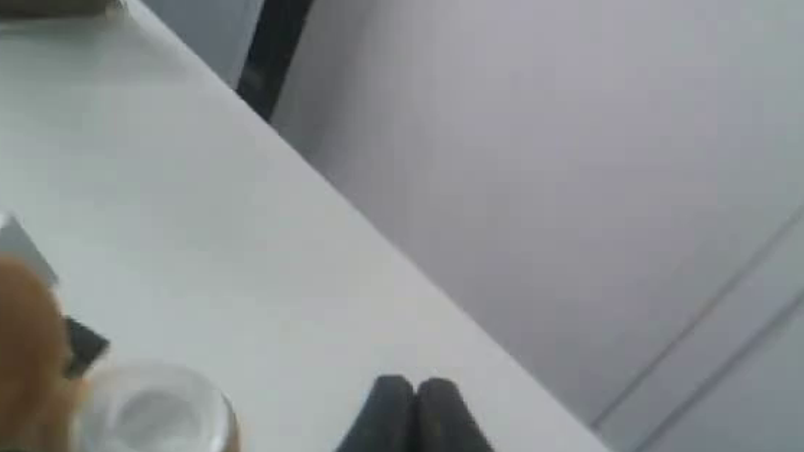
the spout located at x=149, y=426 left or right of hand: left
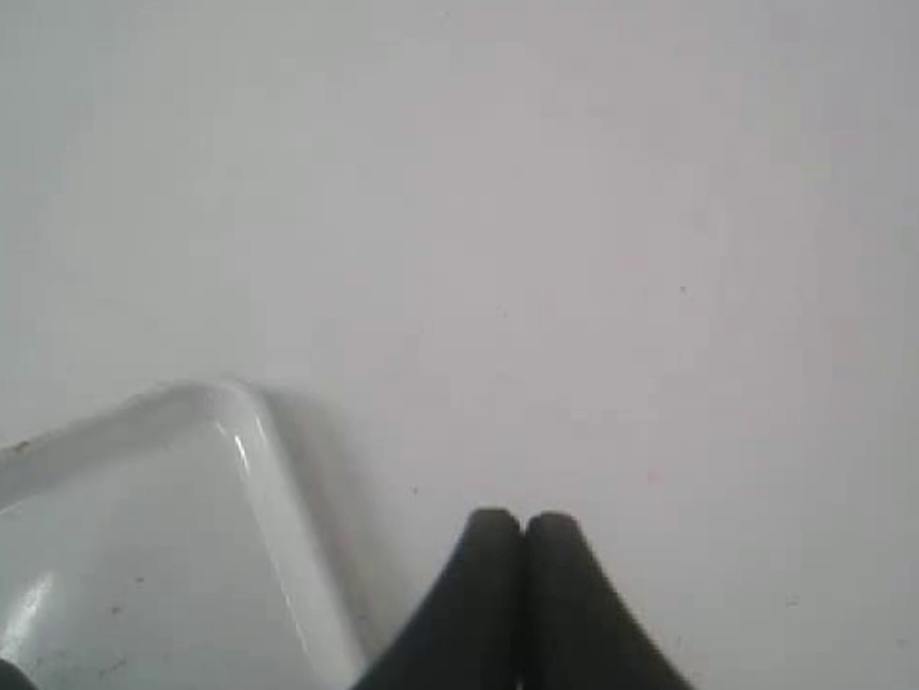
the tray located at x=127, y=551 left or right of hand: left
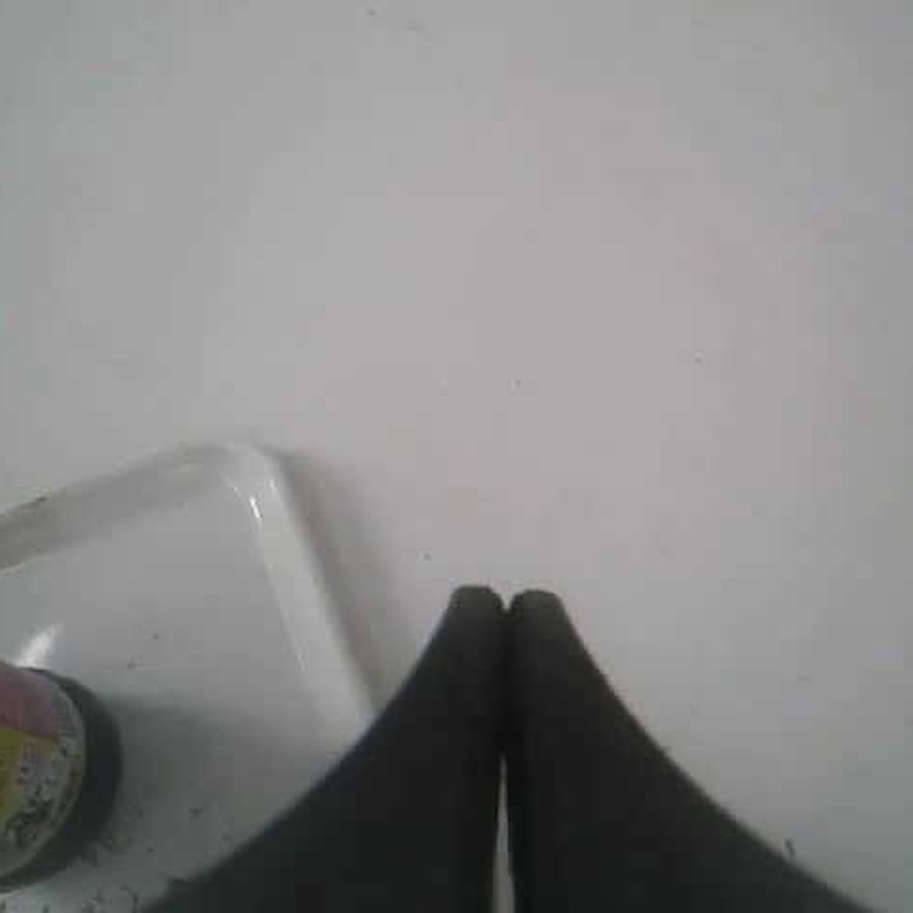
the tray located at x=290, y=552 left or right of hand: left
